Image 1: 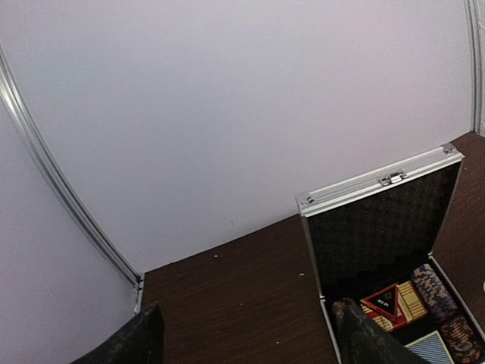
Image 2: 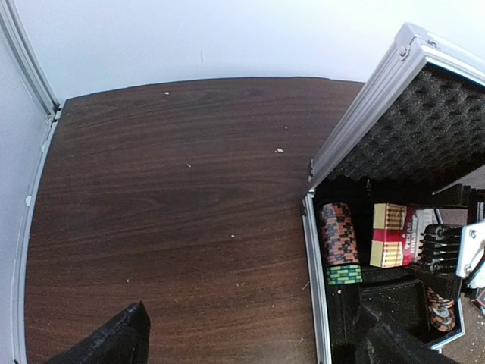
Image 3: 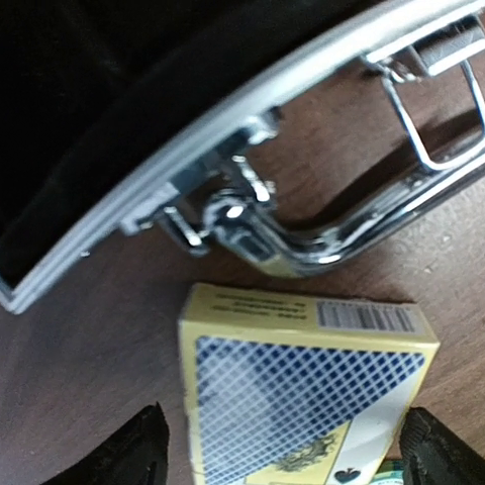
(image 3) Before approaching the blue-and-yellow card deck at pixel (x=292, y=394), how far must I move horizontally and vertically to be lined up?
right 0.1 in and up 0.7 in
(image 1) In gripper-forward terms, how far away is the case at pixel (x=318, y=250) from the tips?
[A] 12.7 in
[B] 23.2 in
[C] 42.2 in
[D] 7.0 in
D
